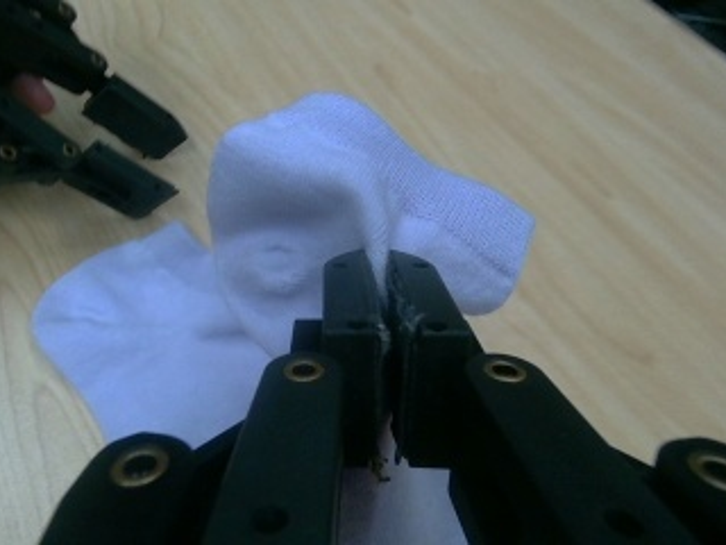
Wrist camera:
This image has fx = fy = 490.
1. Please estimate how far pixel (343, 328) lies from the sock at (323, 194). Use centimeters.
About 3.3 centimeters
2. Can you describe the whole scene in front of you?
My black gripper is holding pale, white-to-lavender sock fabric above a light wood-grain surface. More of the same pale fabric lies beneath and to the left. Another black gripper is at the upper left, with a bit of what looks like a fingertip showing beside it.
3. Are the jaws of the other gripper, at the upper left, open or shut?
Open
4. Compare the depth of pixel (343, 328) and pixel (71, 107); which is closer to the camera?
Pixel (343, 328)
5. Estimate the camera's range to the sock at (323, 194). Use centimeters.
About 9.6 centimeters
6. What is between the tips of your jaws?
Pale sock fabric is pinched between my jaw tips.
